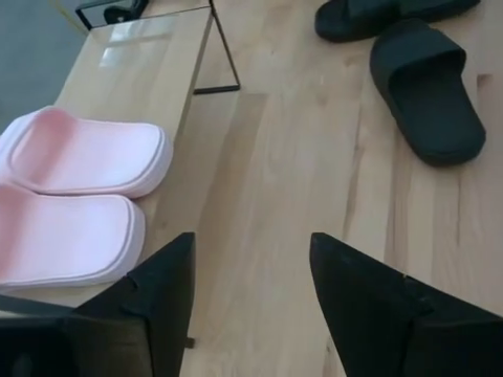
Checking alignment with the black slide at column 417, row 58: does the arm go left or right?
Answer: right
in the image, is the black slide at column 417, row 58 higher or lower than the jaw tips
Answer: higher
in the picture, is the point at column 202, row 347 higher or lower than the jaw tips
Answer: lower
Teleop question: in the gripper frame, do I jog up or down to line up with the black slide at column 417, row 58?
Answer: up
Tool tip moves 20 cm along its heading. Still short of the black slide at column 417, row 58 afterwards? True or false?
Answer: true
